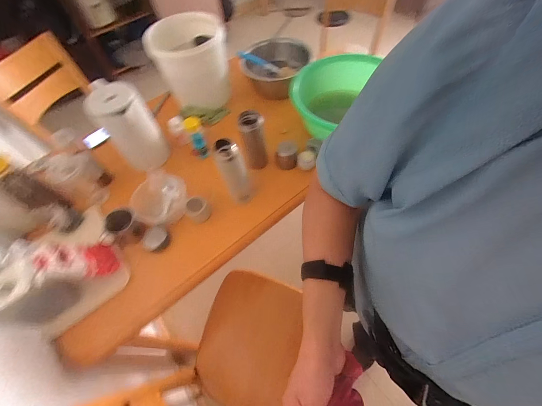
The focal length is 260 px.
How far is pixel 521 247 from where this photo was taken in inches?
7.04

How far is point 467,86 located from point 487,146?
0.040 metres

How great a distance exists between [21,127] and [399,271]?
1.795 metres

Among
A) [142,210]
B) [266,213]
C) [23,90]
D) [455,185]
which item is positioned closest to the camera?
[455,185]

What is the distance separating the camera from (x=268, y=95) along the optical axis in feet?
3.184

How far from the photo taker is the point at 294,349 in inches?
38.61

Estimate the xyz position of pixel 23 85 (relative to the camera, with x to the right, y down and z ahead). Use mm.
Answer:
(-1205, -575, 1245)

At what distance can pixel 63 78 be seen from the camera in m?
1.336

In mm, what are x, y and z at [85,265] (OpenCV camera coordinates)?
(-440, 147, 604)

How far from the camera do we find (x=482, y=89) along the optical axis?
0.154 m

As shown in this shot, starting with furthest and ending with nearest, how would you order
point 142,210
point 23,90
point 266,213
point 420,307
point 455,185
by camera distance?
point 23,90 > point 266,213 > point 142,210 > point 420,307 > point 455,185

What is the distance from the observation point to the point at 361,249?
40.1 centimetres

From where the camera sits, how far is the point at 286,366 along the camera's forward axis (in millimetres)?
961

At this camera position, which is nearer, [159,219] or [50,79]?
[159,219]

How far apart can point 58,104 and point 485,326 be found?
6.198 feet

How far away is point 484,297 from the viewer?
212 millimetres

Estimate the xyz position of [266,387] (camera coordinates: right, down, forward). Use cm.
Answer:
(-1.5, 66.8, 92.5)

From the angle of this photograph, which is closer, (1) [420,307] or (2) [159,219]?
(1) [420,307]

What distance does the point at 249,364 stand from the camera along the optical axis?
94.1cm

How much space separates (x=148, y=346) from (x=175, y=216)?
74.9cm

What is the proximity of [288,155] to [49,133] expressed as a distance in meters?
1.404

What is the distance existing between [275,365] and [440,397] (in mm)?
751

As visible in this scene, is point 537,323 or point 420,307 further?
point 420,307
